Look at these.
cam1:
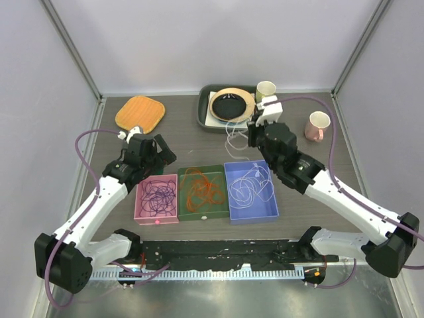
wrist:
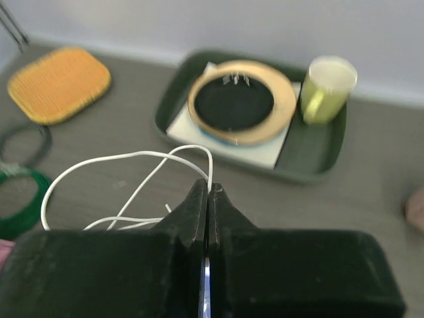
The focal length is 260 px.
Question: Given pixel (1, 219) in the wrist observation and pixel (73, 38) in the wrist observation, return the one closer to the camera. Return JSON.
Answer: {"result": "pixel (1, 219) in the wrist observation"}

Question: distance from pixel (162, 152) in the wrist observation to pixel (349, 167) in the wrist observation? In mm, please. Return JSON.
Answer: {"result_mm": 360}

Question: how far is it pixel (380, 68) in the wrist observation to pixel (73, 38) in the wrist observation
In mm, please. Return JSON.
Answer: {"result_mm": 752}

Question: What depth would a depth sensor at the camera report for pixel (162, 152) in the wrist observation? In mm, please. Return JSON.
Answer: {"result_mm": 512}

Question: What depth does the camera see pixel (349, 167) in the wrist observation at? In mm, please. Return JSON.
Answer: {"result_mm": 487}

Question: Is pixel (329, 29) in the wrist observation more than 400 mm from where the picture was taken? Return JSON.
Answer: {"result": true}

